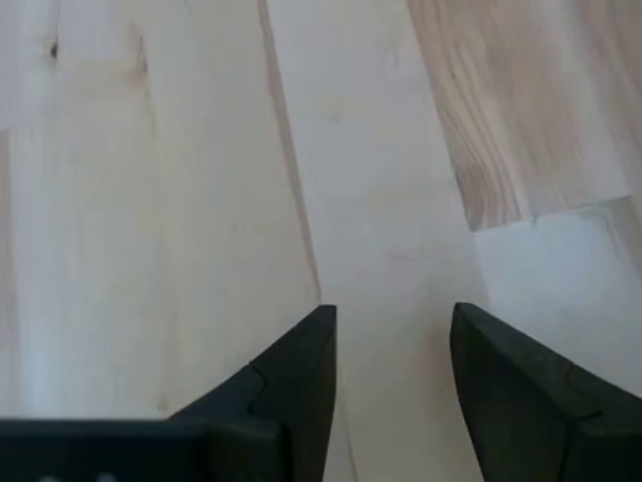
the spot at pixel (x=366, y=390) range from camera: 0.125 m
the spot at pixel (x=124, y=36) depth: 0.168 m
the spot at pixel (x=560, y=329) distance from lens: 0.118 m
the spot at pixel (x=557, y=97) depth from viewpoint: 0.131 m
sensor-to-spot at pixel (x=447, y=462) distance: 0.117 m
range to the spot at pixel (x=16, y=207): 0.161 m
